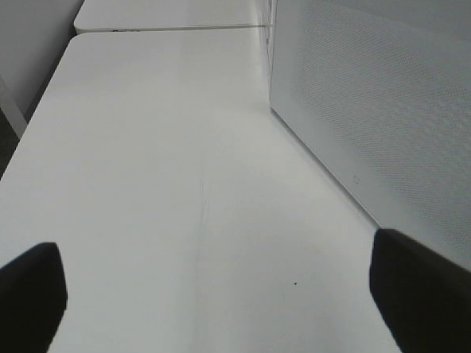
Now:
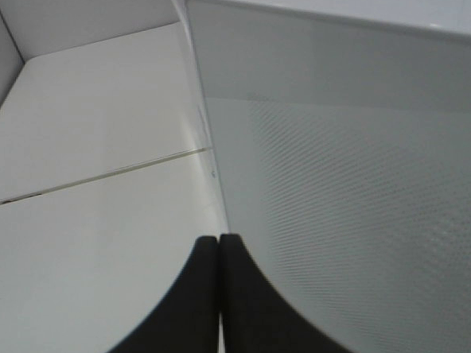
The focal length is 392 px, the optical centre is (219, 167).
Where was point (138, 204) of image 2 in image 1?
[208, 52]
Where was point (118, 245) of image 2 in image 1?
[192, 74]
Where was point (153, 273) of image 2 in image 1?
[213, 94]
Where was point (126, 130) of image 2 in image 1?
out of view
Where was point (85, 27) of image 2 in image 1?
out of view
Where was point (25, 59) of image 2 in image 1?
out of view
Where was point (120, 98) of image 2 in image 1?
out of view
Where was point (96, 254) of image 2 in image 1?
[176, 76]
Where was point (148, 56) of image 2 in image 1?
out of view
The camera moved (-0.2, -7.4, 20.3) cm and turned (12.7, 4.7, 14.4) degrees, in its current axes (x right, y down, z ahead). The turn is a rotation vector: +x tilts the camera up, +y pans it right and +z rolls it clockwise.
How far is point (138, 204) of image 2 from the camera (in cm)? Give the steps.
Same point in image 1: (208, 52)
Lens distortion: small
With the camera's turn undone = (208, 52) rotated by (-12.7, -4.7, -14.4) degrees = (160, 151)
Parallax in y = 151 - 204 = -53 px
Pixels from centre = 151 - 167 = -16 px
Depth = (focal length * move down - pixels from centre * move ahead) / parallax = (392 * (-7.4) - (-16) * 20.3) / (-53) = (-2900.8 - (-324.8)) / (-53) = -2576 / (-53) = 48.6 cm
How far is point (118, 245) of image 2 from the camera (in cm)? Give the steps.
Same point in image 1: (192, 74)
Lens distortion: small
With the camera's turn undone = (192, 74) rotated by (-12.7, -4.7, -14.4) degrees = (149, 175)
Parallax in y = 175 - 245 = -70 px
Pixels from centre = 175 - 167 = 8 px
Depth = (focal length * move down - pixels from centre * move ahead) / parallax = (392 * (-7.4) - 8 * 20.3) / (-70) = (-2900.8 - 162.4) / (-70) = -3063.2 / (-70) = 43.8 cm
